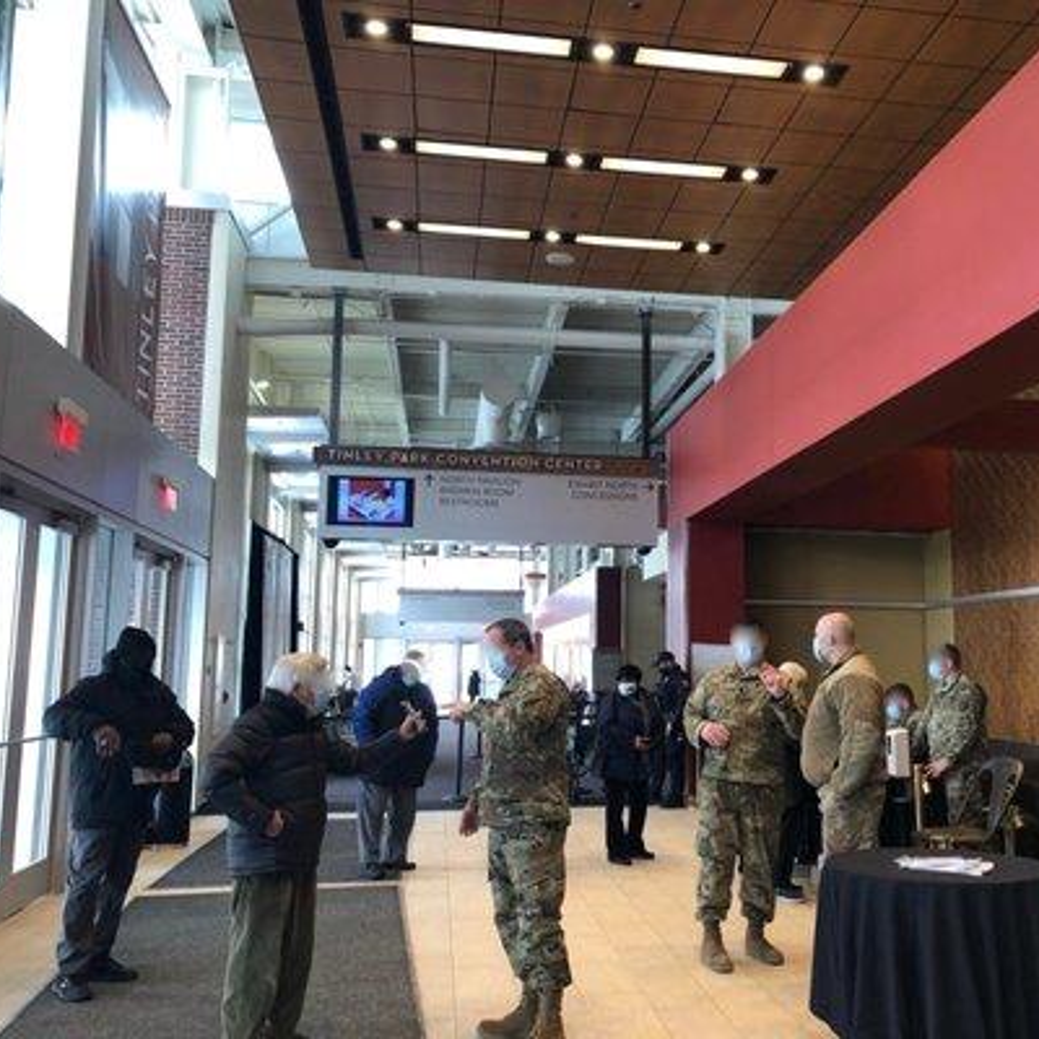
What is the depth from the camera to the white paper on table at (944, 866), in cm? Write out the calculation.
Edges: (895, 860), (993, 869)
Physical size across the line of sight: about 31.2 cm
Apparent size = sqrt((993 - 895)^2 + (869 - 860)^2) = 98 px
Focal length: about 1150 px
Depth = focal length * physical size / apparent size = 1150 * 31.2 / 98 = 366.1 cm
